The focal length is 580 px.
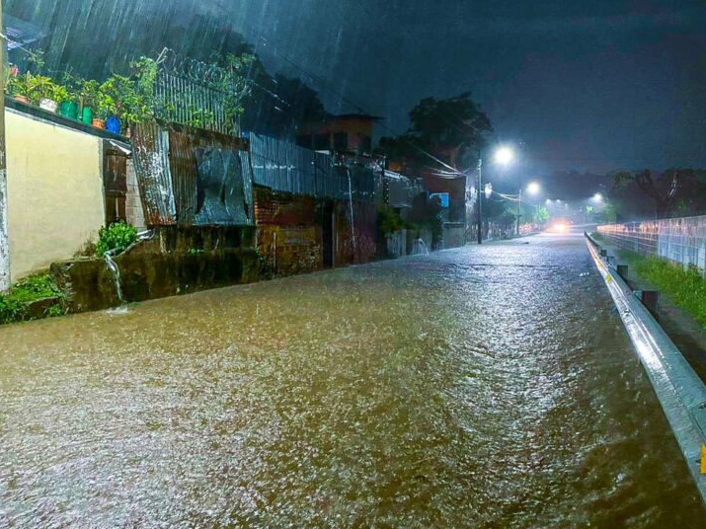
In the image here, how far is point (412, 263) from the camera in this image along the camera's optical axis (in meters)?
21.7

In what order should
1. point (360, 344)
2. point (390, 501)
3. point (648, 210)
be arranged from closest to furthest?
point (390, 501), point (360, 344), point (648, 210)

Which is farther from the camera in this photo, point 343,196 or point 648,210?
point 648,210

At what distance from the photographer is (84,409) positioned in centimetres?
429

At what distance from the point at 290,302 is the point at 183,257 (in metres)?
2.91

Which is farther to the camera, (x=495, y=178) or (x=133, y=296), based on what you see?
(x=495, y=178)

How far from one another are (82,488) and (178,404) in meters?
1.39

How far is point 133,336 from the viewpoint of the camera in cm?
717

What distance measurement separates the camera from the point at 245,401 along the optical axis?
4.42 metres

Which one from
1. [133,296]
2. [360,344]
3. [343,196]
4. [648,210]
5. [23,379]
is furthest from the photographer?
[648,210]

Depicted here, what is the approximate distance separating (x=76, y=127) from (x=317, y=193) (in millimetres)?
9271

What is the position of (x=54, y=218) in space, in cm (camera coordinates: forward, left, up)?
(1038, 528, 81)

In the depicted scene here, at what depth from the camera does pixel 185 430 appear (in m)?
3.80

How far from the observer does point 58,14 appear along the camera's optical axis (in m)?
16.7

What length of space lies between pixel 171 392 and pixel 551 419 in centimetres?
290

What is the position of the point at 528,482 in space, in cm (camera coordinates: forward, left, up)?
(296, -89, -111)

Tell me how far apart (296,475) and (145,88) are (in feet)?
39.2

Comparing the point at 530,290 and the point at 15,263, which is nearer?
the point at 15,263

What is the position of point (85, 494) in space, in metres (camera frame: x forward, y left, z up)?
(2.91, 1.33, -1.15)

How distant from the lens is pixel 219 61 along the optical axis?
21178 millimetres

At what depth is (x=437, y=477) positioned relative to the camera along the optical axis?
304 centimetres

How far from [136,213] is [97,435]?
908cm

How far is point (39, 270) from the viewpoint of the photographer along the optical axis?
10065 millimetres
